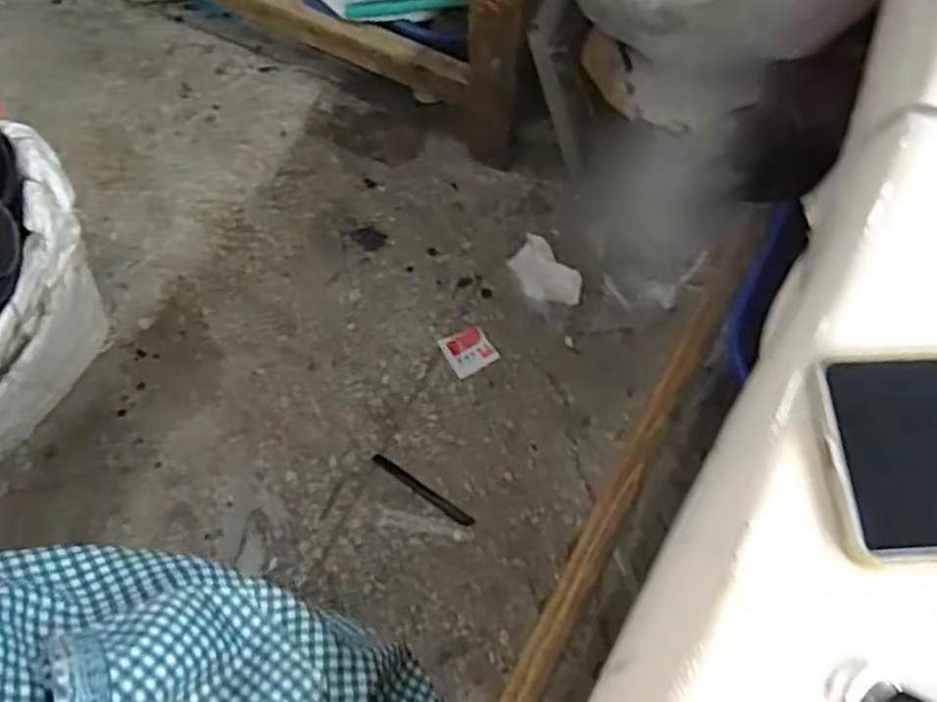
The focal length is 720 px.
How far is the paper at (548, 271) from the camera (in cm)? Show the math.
Edge pixels: (519, 249), (576, 305)
True size: about 11.8 cm
Apparent size = sqrt((576 - 519)^2 + (305 - 249)^2) = 80 px
Distance from the camera = focal length * true size / apparent size = 720 * 11.8 / 80 = 106.2 cm
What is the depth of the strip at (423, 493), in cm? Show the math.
Edge pixels: (373, 456), (472, 525)
True size: about 15.8 cm
Apparent size = sqrt((472 - 373)^2 + (525 - 456)^2) = 121 px
Distance from the camera = focal length * true size / apparent size = 720 * 15.8 / 121 = 94.0 cm
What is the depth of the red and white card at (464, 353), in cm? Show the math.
Edge pixels: (448, 363), (488, 339)
True size: about 6.6 cm
Apparent size = sqrt((488 - 448)^2 + (363 - 339)^2) = 47 px
Distance from the camera = focal length * true size / apparent size = 720 * 6.6 / 47 = 101.1 cm
